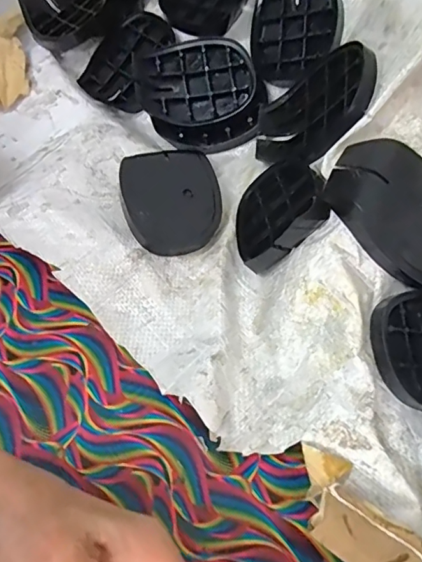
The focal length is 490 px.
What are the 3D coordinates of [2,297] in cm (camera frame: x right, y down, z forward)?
(-17.0, 1.3, 40.2)

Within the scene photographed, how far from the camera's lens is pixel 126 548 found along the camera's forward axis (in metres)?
0.220

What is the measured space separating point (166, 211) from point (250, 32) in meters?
0.231

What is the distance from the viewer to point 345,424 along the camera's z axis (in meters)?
0.317

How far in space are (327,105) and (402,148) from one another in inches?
3.17

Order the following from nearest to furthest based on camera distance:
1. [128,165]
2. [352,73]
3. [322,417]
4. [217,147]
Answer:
1. [322,417]
2. [352,73]
3. [128,165]
4. [217,147]

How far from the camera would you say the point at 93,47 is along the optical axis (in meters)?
0.542

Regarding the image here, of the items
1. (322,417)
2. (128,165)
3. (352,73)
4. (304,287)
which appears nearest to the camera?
(322,417)

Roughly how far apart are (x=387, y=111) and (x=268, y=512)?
312mm

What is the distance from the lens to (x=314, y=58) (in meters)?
0.457

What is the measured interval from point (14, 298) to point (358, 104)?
31.8 centimetres

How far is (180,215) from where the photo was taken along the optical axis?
0.434m

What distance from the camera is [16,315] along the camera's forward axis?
0.395 meters

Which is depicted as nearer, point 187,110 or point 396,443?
point 396,443

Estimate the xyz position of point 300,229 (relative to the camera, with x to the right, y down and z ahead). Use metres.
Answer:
(0.066, -0.038, 0.356)

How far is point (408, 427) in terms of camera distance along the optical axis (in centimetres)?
34.1

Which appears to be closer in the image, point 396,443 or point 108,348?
point 396,443

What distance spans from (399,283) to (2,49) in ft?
1.579

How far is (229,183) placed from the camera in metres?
0.477

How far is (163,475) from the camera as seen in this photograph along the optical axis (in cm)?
33.8

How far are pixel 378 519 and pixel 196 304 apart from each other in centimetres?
19.7

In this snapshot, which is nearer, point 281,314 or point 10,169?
point 281,314

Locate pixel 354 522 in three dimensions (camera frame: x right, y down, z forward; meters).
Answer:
(0.083, 0.139, 0.288)
